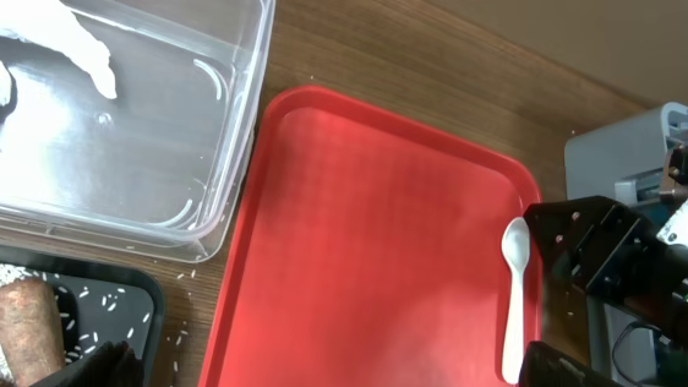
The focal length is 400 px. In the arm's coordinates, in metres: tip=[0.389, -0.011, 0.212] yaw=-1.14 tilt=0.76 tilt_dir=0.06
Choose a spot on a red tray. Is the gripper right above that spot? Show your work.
Red tray: at (353, 355)
Where the gripper would land: (233, 333)
Error right in the picture ≈ 0.098 m
Error up in the picture ≈ -0.017 m
Picture right, in the arm's axes = (cos(yaw), sin(yaw)) = (cos(-1.14), sin(-1.14)) = (0.418, -0.909)
Picture up, in the arm's axes = (-sin(yaw), cos(yaw)) = (0.909, 0.418)
Move = error right · picture right + error up · picture up = 0.098 · (0.418, -0.909) + (-0.017) · (0.909, 0.418) = (0.026, -0.096) m
New position = tip + move = (0.389, -0.011) + (0.026, -0.096) = (0.415, -0.107) m
Length of the move = √(0.026² + (-0.096)²) = 0.099 m
Lined up (within 0.02 m)? 0.099 ≥ 0.02, so no
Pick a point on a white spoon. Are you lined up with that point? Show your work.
White spoon: at (517, 233)
Where the gripper would land: (233, 333)
Error right in the picture ≈ 0.274 m
Error up in the picture ≈ 0.099 m
Picture right, in the arm's axes = (cos(yaw), sin(yaw)) = (cos(-1.14), sin(-1.14)) = (0.418, -0.909)
Picture up, in the arm's axes = (-sin(yaw), cos(yaw)) = (0.909, 0.418)
Move = error right · picture right + error up · picture up = 0.274 · (0.418, -0.909) + 0.099 · (0.909, 0.418) = (0.205, -0.208) m
New position = tip + move = (0.389, -0.011) + (0.205, -0.208) = (0.594, -0.219) m
Length of the move = √(0.205² + (-0.208)²) = 0.292 m
Lined up (within 0.02 m)? 0.292 ≥ 0.02, so no
